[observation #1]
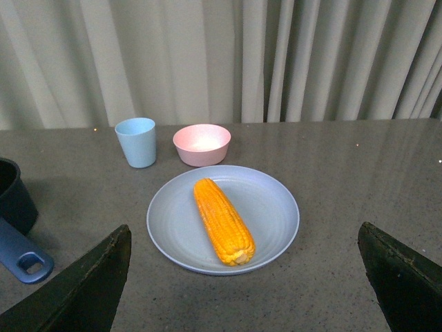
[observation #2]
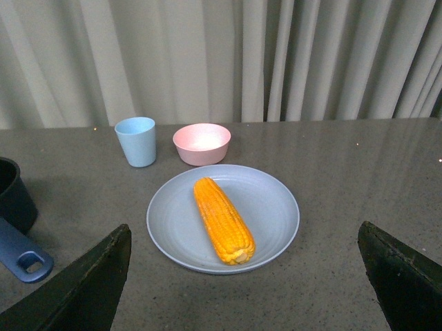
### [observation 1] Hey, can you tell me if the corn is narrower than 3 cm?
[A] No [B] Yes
[A]

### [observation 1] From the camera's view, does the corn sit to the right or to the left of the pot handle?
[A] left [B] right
[B]

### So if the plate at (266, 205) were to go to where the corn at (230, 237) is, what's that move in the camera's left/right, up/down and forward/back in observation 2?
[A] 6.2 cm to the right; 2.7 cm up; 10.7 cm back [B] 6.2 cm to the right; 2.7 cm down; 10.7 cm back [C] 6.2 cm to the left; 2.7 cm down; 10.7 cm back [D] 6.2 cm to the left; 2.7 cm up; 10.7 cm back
[C]

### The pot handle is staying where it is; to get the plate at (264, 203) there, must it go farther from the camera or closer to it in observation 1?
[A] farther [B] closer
[B]

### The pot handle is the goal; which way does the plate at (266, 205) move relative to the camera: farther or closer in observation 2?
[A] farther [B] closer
[B]

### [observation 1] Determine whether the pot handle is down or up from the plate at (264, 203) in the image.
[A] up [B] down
[B]

